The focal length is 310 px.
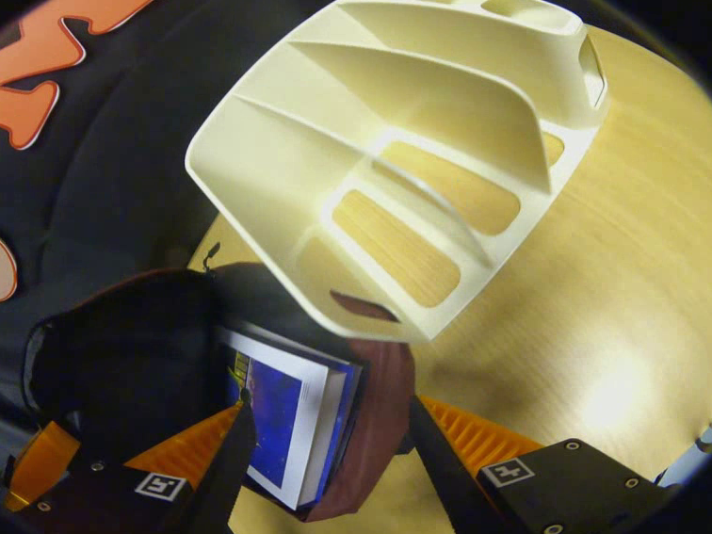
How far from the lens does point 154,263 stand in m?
0.500

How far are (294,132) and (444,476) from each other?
0.309 metres

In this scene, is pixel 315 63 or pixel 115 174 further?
pixel 115 174

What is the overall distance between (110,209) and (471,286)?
1.762ft

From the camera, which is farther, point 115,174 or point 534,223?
point 115,174

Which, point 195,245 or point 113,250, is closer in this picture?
point 113,250

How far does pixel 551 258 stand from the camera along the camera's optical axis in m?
0.205

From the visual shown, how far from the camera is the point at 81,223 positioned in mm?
340

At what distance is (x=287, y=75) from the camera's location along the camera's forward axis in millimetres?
217

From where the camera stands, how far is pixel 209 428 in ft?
0.323

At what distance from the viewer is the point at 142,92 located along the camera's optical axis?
1.007 feet

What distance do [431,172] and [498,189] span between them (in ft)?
0.239

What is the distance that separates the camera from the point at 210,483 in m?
0.064

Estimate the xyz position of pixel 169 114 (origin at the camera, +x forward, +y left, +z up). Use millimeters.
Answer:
(367, 294, 295)

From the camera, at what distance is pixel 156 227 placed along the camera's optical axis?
0.464 m

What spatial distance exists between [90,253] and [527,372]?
0.635 m

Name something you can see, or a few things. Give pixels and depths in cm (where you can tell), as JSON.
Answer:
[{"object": "bookshelf", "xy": [411, 125], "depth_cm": 29.1}, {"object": "book", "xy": [287, 421]}]

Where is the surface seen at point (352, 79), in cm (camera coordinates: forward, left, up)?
(24.0, -0.4, 20.6)
